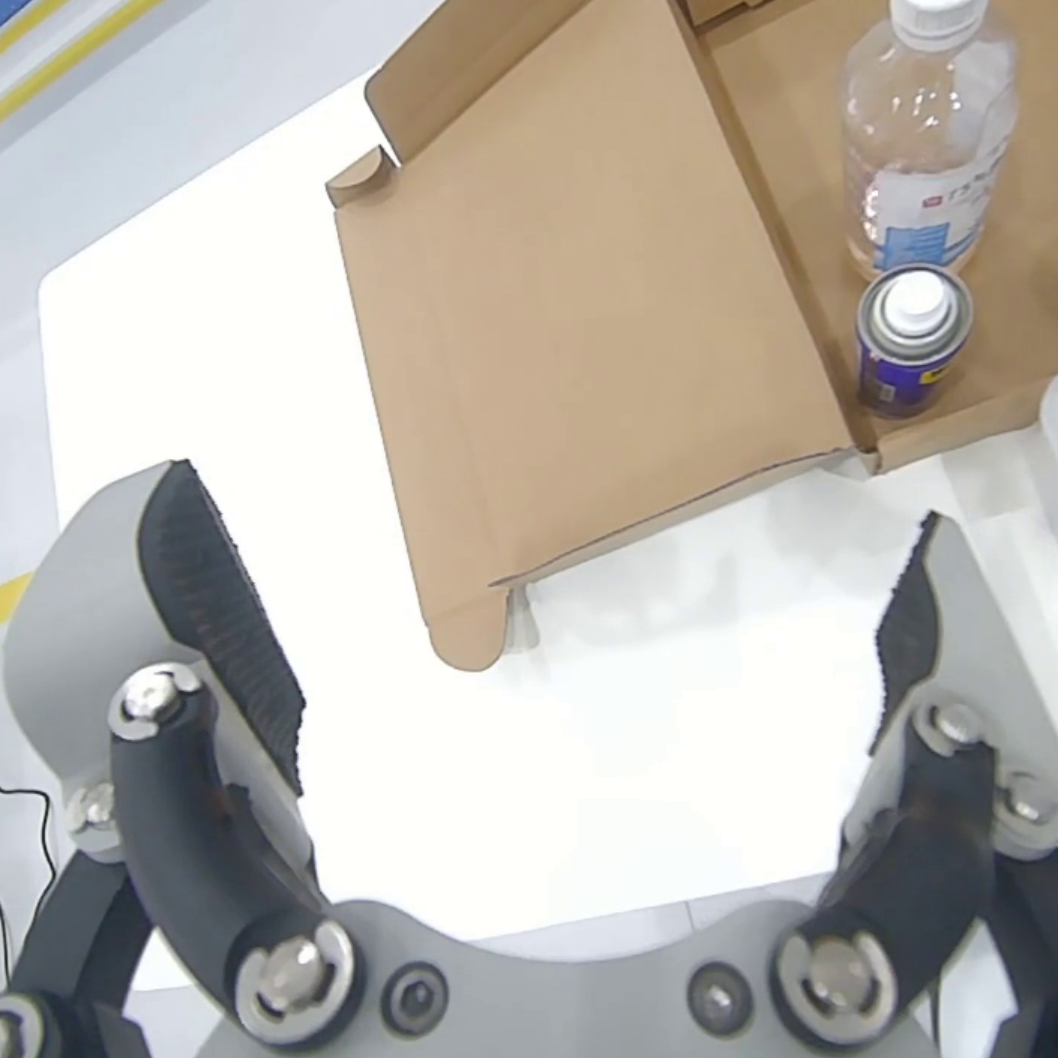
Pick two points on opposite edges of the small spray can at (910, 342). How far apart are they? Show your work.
Physical size ≈ 4.2 cm
Edges: (857, 342), (967, 342)
Size in the image = 967 − 857 = 110 px
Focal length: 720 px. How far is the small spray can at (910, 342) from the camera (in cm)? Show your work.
Depth = focal length × physical size ÷ size in the image = 720 × 4.2 ÷ 110 = 27.5 cm
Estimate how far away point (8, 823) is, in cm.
161.2
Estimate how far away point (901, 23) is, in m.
0.229
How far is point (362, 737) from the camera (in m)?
0.456
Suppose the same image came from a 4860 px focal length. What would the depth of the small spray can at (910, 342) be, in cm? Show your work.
Depth = focal length × physical size ÷ size in the image = 4860 × 4.2 ÷ 110 = 185.6 cm
